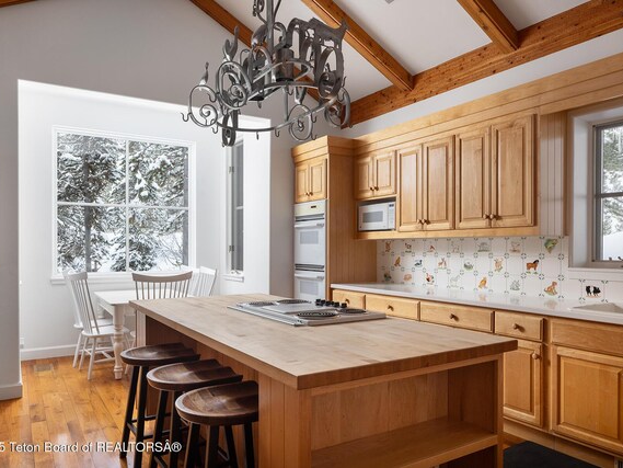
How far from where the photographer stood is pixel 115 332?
171 inches

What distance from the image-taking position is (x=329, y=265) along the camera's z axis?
4.50m

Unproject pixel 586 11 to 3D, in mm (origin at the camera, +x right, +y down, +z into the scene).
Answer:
(1737, -1405, 3014)

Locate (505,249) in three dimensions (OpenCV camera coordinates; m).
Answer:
(1.44, 0.11, 3.54)

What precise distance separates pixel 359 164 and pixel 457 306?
6.11 ft

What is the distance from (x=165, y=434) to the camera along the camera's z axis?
276 centimetres

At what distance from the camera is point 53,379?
4323mm

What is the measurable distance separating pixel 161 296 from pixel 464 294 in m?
2.75

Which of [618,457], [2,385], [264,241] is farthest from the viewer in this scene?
[264,241]

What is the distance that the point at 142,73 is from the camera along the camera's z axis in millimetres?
4321

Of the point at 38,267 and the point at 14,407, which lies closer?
the point at 14,407

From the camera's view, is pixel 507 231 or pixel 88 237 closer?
pixel 507 231

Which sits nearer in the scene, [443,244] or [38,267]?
[443,244]

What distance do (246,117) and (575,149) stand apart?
3.08 metres

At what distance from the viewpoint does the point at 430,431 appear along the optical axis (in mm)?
1816

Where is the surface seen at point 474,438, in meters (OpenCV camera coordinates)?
(0.59, 0.74, 1.72)

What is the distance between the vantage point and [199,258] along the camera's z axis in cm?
615

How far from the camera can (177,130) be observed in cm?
601

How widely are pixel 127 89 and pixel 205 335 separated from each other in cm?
314

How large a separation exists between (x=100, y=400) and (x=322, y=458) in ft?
9.02

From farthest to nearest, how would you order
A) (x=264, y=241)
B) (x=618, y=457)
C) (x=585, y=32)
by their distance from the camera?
(x=264, y=241) > (x=585, y=32) > (x=618, y=457)

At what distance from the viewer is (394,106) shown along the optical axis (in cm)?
463

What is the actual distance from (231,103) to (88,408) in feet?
8.47
